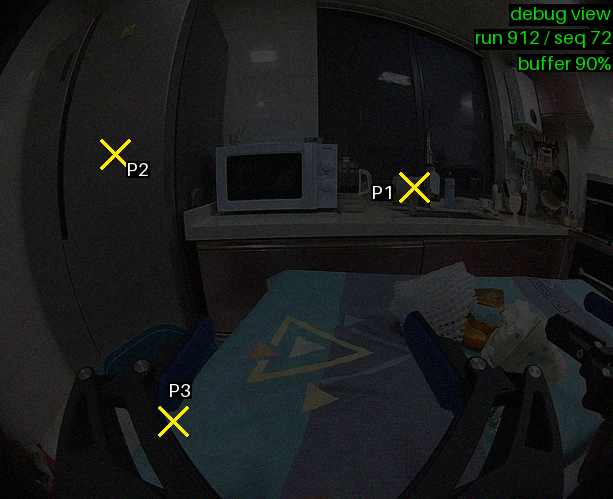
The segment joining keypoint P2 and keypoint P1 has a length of 130.1 centimetres.
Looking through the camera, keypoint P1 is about 113.6 centimetres away.
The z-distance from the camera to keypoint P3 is 15.2 centimetres.
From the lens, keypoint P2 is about 46.3 centimetres away.
